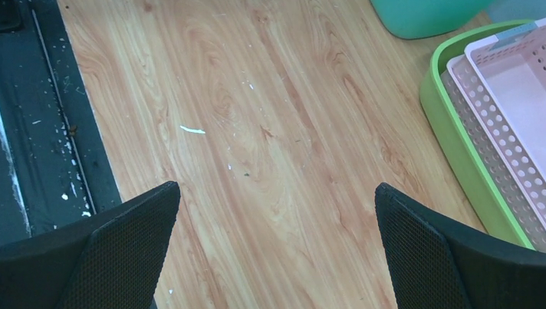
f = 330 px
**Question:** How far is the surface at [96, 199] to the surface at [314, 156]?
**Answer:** 28.4 centimeters.

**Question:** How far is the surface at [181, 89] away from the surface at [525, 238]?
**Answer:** 48.7 centimeters.

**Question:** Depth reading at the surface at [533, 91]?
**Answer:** 51.1 centimeters.

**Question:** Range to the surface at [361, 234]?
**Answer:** 44.4 centimeters.

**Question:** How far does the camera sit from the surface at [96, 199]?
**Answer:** 41.0 centimeters.

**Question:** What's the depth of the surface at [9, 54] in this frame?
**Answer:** 44.3 centimeters.

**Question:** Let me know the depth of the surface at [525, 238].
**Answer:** 39.1 centimeters.

